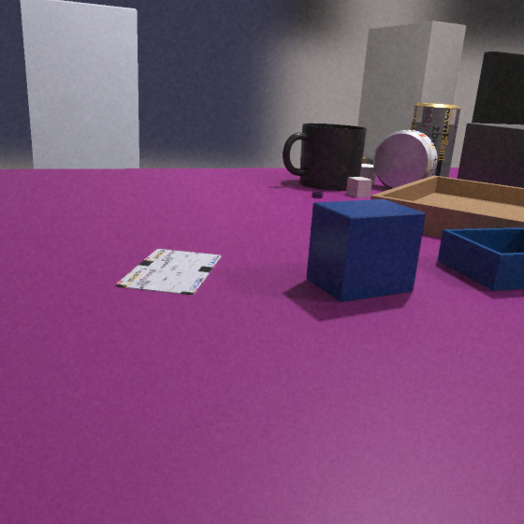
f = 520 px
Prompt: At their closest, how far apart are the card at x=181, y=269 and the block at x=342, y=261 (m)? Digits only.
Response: 0.070

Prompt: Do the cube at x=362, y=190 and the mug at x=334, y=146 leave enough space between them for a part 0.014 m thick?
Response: Yes

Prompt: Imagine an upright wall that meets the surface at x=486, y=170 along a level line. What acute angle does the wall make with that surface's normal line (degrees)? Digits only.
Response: 90

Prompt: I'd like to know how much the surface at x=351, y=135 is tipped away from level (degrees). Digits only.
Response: 89

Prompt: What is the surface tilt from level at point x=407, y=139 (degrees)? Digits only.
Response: 89

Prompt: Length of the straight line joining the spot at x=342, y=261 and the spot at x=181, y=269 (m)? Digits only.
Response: 0.121

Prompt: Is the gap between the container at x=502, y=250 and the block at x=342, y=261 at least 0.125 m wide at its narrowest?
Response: No

